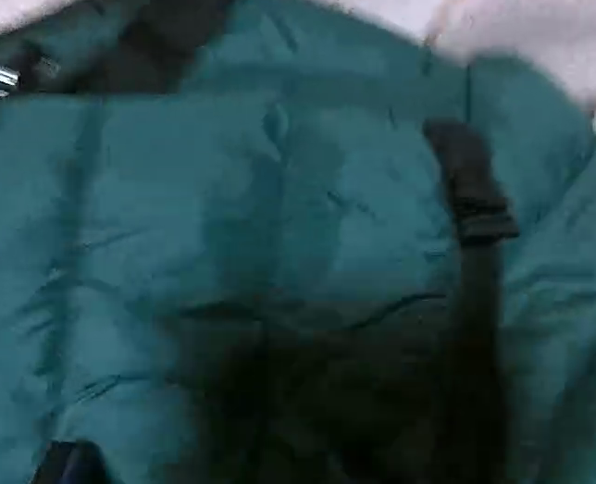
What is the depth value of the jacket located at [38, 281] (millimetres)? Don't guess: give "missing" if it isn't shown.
116 mm
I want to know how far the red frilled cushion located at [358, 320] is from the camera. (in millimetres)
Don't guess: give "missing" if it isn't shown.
missing
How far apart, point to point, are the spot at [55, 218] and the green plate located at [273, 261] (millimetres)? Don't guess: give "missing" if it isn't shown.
missing
